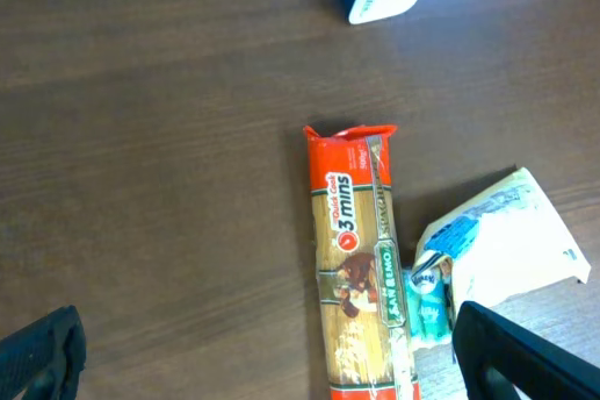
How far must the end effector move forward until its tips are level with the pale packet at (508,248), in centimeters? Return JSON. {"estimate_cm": 23.3}
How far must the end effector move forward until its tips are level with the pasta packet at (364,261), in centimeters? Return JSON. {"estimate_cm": 21.9}
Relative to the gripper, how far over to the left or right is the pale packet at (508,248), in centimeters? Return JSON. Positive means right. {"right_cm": 23.2}
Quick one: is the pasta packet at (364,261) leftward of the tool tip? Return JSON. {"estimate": false}
